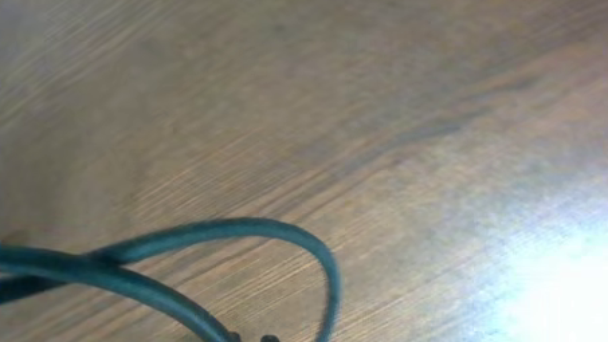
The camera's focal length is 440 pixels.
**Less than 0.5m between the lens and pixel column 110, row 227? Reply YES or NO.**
YES

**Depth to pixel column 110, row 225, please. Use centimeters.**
28.9cm

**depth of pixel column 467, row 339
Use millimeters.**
274mm

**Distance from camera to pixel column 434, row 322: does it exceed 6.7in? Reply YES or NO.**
YES

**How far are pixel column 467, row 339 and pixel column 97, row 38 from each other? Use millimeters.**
322mm

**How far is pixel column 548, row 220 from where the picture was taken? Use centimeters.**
28.0cm

